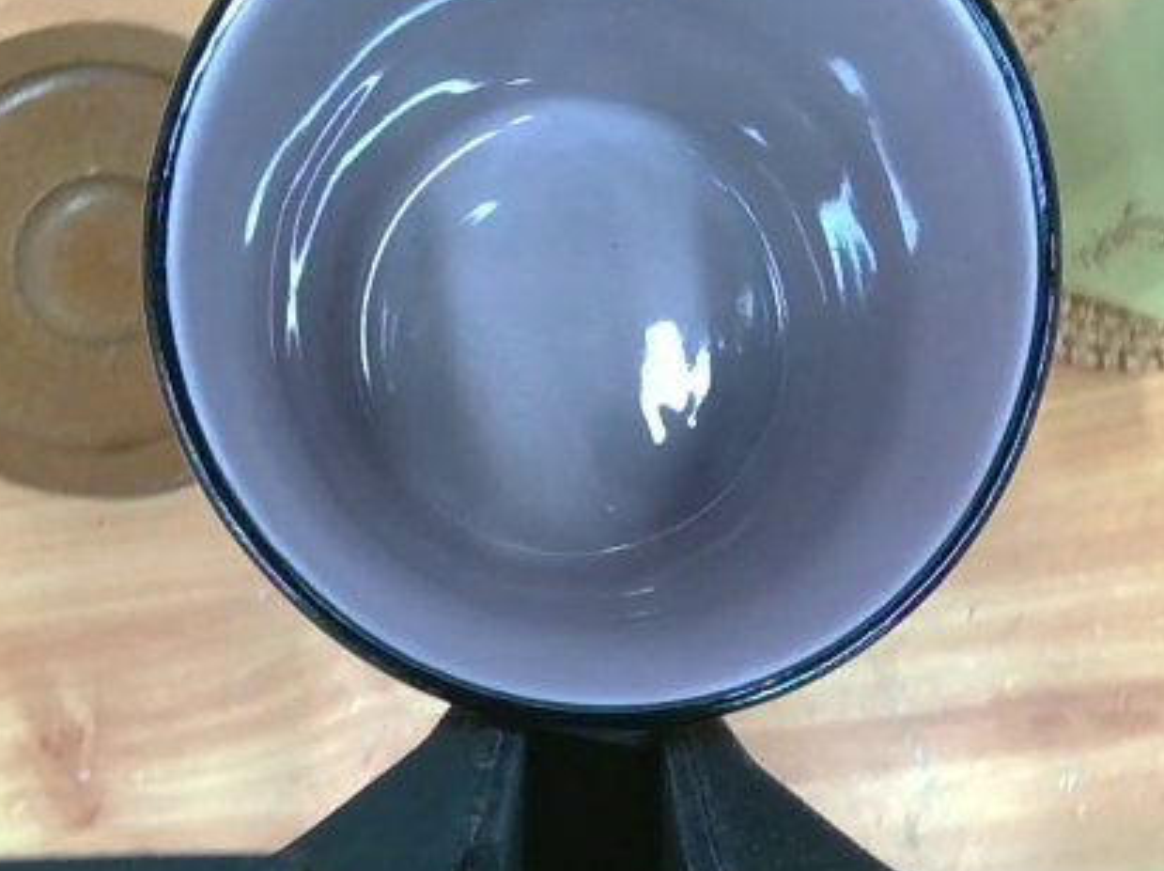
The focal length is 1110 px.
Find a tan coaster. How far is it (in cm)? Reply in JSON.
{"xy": [7, 193], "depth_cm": 25.2}
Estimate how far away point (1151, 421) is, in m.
0.263
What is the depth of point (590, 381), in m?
0.136
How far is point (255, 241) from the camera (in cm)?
11.2
